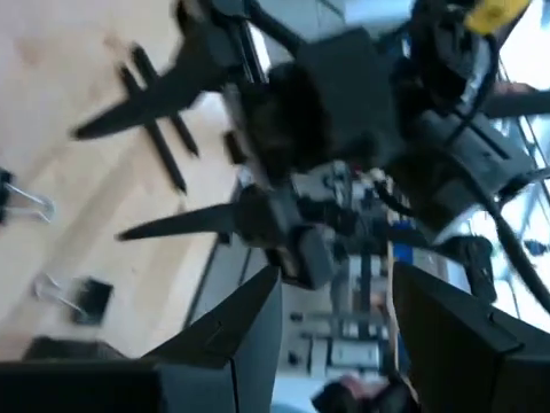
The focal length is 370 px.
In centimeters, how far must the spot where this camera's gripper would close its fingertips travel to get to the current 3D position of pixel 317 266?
9.5

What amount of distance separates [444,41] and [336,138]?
10.6 centimetres

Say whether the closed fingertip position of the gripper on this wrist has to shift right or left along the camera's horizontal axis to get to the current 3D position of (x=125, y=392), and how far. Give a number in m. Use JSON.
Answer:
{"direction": "left", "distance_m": 0.032}

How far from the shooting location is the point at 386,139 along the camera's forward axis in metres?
0.162

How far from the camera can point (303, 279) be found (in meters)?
0.208

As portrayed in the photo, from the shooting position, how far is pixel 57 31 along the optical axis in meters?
0.276

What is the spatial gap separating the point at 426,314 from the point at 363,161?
99 mm

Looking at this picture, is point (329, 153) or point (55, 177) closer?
point (329, 153)

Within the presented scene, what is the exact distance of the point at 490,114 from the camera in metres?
0.525

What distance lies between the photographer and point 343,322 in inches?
134.94

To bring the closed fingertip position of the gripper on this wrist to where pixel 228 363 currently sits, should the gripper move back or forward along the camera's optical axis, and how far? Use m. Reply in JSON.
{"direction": "back", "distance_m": 0.051}

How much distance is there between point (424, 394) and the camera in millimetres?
83

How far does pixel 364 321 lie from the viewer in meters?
3.373

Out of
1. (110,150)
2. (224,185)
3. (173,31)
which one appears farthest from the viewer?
(224,185)

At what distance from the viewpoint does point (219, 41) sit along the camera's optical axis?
0.627 feet

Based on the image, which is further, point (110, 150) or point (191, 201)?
point (191, 201)

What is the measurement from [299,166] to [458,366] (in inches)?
5.78

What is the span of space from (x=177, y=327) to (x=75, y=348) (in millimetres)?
159

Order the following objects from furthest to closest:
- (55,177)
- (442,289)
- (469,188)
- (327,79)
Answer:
(55,177) > (469,188) > (327,79) > (442,289)

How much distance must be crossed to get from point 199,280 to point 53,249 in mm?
207

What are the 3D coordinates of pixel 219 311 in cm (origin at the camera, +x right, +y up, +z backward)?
(-1.1, -2.1, -7.6)

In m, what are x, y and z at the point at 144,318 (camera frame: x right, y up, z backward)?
(-0.120, -0.104, -0.352)

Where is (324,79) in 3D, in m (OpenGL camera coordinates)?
(0.022, 0.055, -0.160)

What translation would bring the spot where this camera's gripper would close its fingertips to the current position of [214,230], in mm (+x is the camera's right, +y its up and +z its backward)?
(-49, 8, -89)

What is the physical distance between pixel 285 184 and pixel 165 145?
21.7 centimetres

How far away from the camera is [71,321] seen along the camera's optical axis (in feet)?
0.891

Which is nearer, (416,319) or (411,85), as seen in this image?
(416,319)
